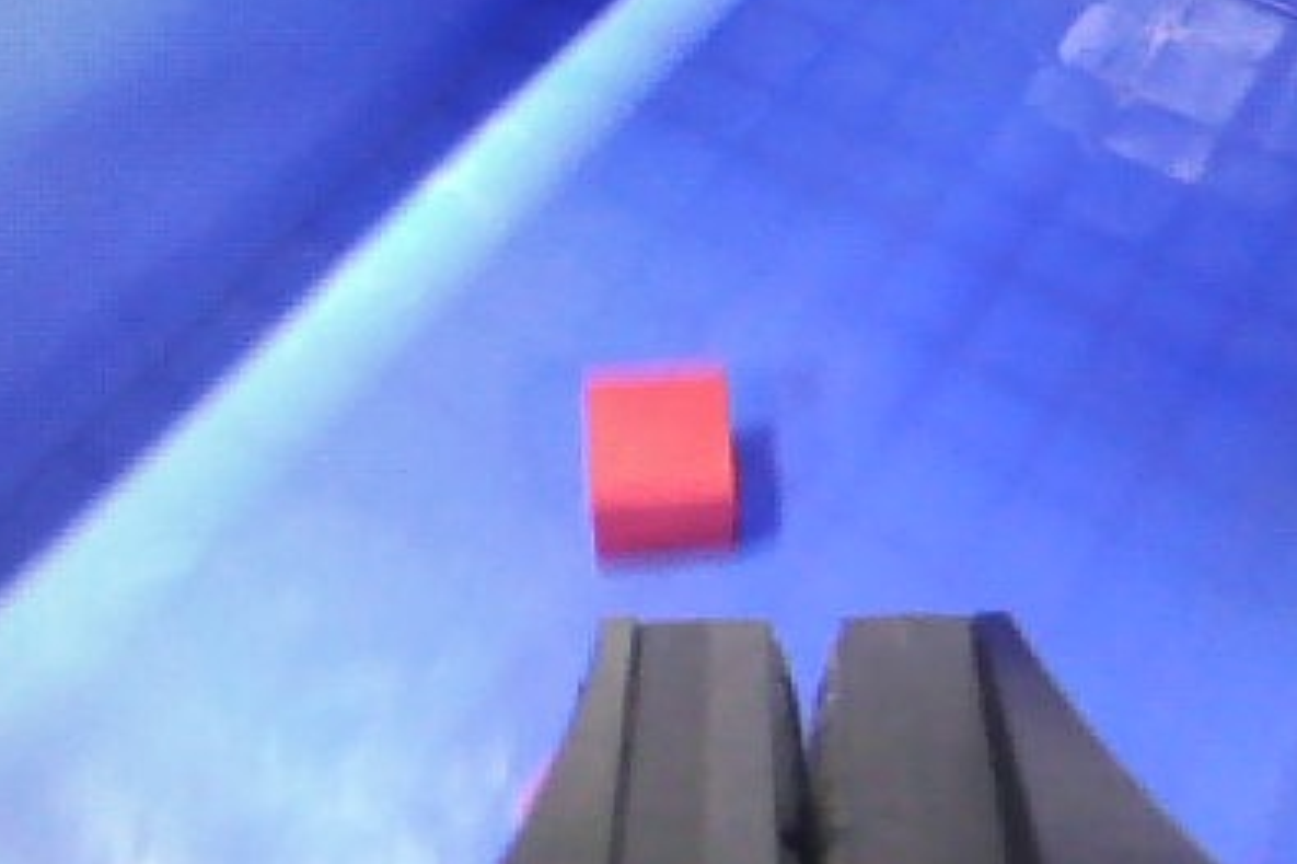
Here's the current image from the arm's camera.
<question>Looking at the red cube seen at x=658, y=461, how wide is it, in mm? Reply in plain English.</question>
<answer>A gripper closing on the red cube seen at x=658, y=461 needs an opening of about 38 mm.</answer>
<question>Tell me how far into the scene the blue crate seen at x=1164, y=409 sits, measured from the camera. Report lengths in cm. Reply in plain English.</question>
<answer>The z-distance from the camera to the blue crate seen at x=1164, y=409 is 44.7 cm.</answer>
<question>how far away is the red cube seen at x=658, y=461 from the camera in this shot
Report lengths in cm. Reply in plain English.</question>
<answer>The distance from the camera to the red cube seen at x=658, y=461 is 39.7 cm.</answer>
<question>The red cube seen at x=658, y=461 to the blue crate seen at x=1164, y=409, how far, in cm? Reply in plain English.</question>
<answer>As the crow flies, the red cube seen at x=658, y=461 to the blue crate seen at x=1164, y=409 is 14.4 cm.</answer>
